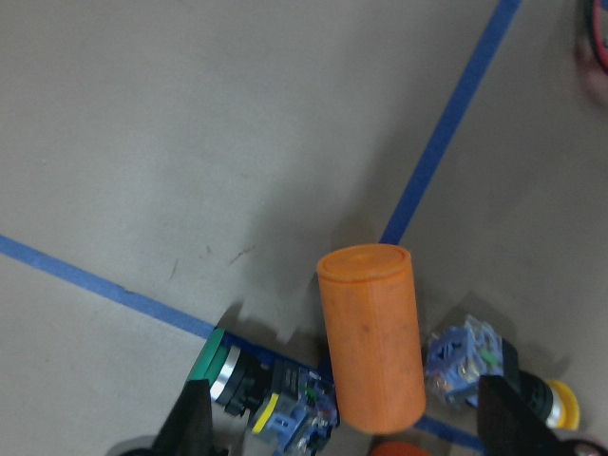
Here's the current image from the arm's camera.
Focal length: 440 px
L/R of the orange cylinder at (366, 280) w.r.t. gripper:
Right.
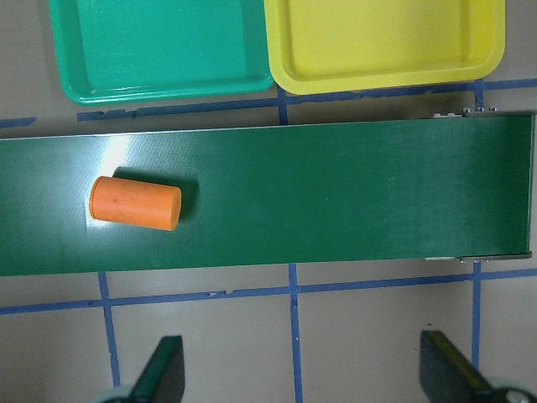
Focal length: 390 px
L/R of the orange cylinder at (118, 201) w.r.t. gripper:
Left.
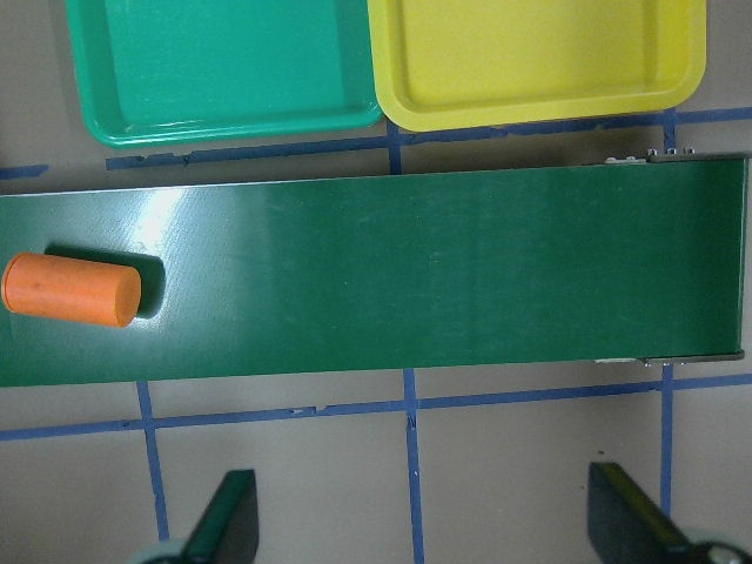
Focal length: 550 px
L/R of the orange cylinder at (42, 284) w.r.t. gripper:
Left.
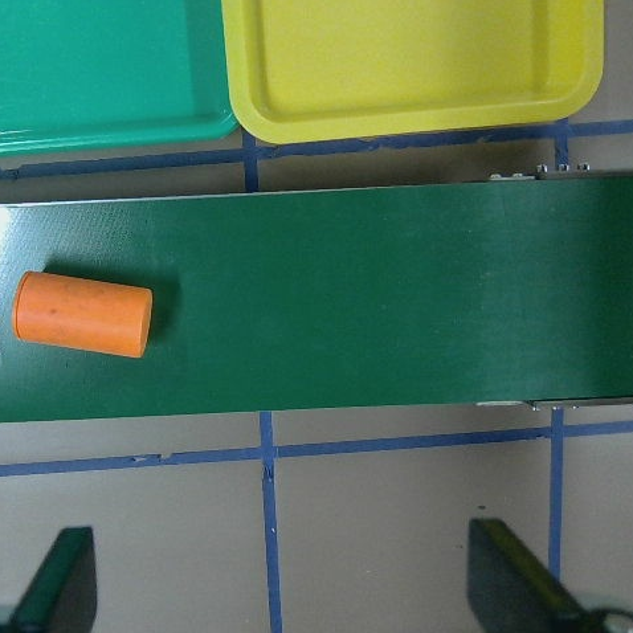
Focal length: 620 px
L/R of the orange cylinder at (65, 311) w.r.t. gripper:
Left.
